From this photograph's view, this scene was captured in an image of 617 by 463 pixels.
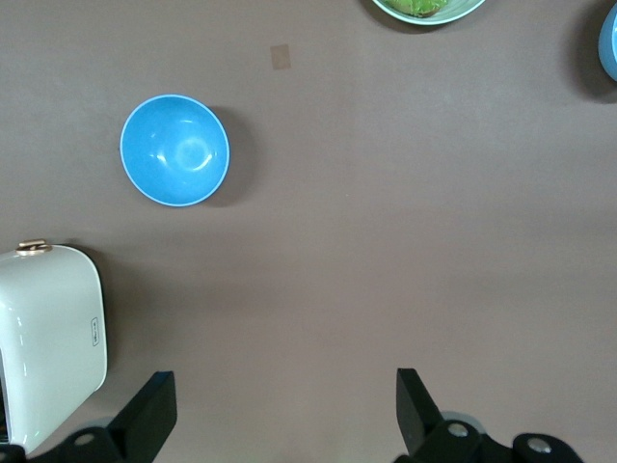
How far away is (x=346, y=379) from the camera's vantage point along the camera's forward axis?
580 millimetres

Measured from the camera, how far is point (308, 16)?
478mm

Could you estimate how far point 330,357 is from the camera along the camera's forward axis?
1.880 ft

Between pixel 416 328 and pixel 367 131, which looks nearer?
pixel 367 131

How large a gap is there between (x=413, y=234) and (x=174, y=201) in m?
0.330

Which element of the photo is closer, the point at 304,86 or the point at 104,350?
the point at 304,86

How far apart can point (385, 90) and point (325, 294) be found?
0.973ft

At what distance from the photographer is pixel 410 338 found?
1.856 ft

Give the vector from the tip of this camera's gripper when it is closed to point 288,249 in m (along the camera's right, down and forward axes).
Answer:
(-0.022, -0.043, 0.375)

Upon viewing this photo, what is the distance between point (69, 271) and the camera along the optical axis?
0.490m

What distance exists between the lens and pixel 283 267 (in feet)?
1.788

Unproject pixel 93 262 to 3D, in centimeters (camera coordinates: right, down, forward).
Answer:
(-32.0, 4.0, 54.5)

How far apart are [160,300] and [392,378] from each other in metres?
0.374

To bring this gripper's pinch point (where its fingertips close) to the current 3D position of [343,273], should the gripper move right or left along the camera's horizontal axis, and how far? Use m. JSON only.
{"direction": "right", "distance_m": 0.057}

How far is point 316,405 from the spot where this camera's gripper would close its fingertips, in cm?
47.4

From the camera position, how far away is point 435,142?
1.668 feet

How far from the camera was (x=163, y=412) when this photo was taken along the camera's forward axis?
0.137 m

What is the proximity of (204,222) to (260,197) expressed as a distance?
89 mm

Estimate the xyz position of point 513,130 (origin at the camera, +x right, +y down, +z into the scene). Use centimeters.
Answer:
(27.5, -14.3, 50.4)

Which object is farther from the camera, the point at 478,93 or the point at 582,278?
the point at 582,278

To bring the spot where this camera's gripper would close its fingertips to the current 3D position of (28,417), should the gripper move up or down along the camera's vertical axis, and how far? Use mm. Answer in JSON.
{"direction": "down", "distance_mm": 144}

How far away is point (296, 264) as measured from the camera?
0.544 meters

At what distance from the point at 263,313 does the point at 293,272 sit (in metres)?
0.079

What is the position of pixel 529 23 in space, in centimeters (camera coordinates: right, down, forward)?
(28.2, -27.4, 47.8)

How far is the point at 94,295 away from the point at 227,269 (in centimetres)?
18.7
